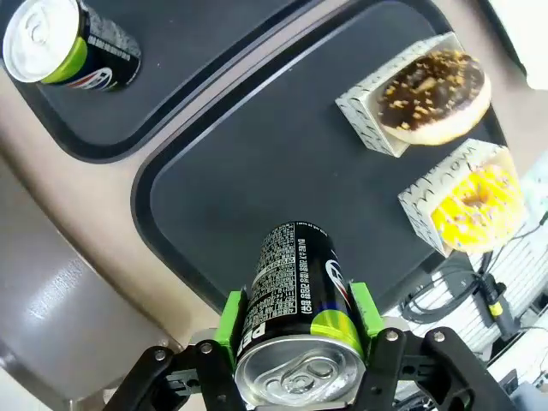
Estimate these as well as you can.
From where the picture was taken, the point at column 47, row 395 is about 0.275 m away.
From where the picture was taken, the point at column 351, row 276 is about 0.311 m away.
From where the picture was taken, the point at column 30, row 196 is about 0.217 m away.
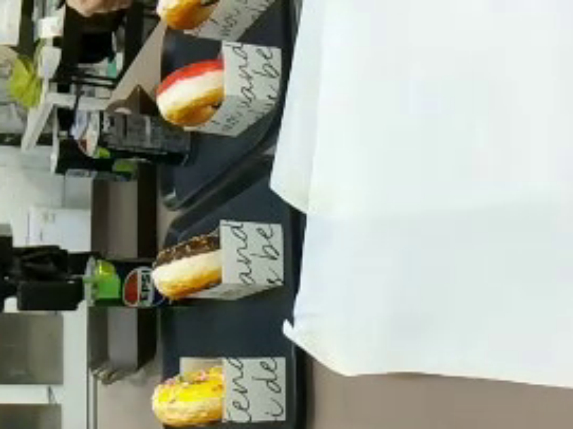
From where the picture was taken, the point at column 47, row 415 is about 3.885 m away.
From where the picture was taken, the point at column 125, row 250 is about 1.055 m away.
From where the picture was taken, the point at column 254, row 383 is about 0.592 m away.
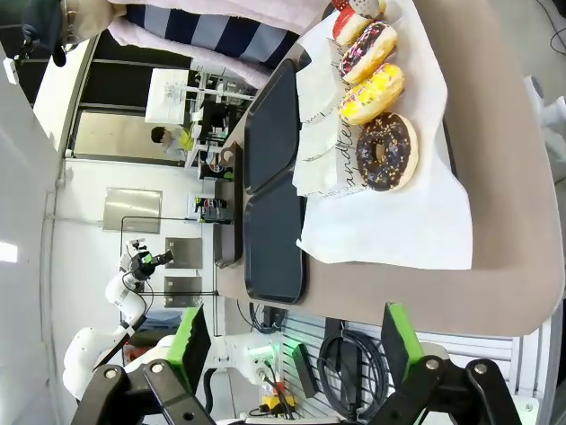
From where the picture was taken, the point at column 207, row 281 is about 4.032 m away.
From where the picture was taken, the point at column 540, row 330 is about 0.295 m away.
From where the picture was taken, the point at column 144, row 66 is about 3.935 m away.
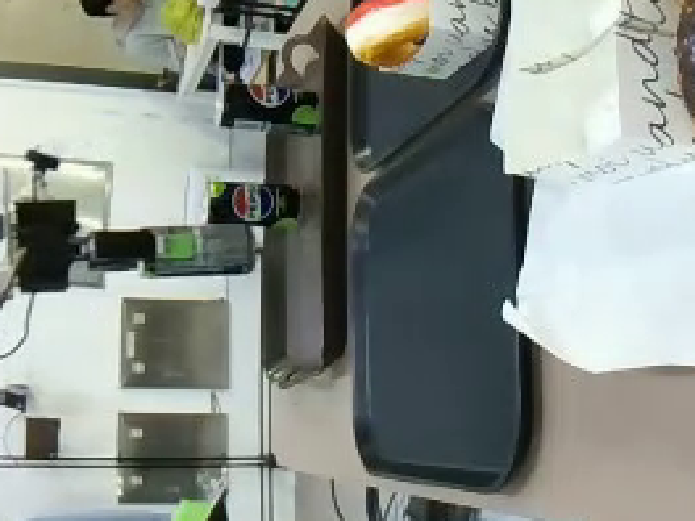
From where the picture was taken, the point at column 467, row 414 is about 0.646 m away.
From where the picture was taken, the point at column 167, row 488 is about 4.058 m away.
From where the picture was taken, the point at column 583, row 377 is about 0.517 m away.
